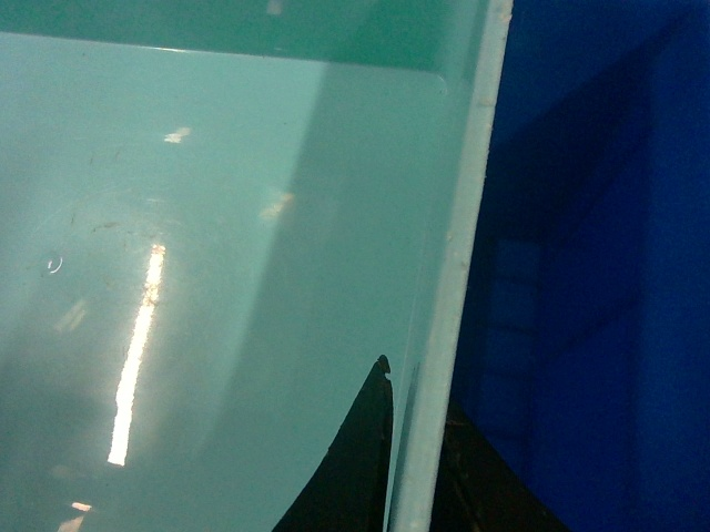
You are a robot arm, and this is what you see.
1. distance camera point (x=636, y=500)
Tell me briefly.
Roughly 12.7cm from the viewpoint.
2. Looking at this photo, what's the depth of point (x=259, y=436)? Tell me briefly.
About 15.0cm.
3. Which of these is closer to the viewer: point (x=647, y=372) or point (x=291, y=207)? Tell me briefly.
The closer one is point (x=647, y=372).
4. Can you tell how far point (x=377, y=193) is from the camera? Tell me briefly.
Looks like 16.8cm.
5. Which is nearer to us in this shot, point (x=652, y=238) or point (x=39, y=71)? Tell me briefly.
That's point (x=652, y=238).
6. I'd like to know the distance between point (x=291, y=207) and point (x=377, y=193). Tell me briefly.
About 3.4cm.
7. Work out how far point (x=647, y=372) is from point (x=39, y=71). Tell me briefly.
About 26.5cm.
